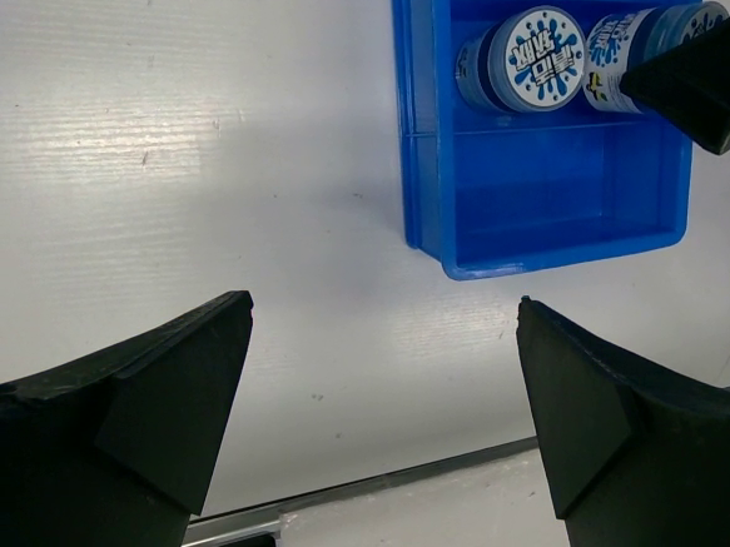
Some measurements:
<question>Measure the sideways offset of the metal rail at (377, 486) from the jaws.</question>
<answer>Left by 1.4 centimeters.</answer>
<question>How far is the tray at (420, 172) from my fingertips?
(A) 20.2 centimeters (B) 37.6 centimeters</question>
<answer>A</answer>
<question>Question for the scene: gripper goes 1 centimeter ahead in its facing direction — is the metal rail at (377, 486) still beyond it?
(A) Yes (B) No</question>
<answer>A</answer>
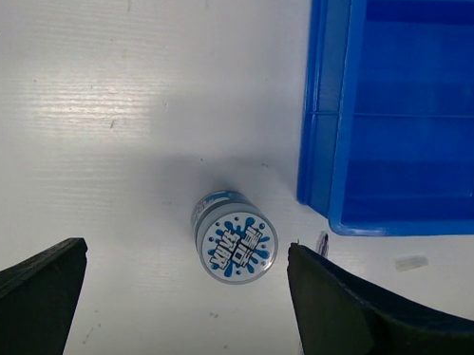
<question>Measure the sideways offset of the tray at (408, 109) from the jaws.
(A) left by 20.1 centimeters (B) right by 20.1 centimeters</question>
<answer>B</answer>
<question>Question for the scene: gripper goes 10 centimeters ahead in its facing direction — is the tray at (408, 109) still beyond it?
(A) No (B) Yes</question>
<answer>B</answer>
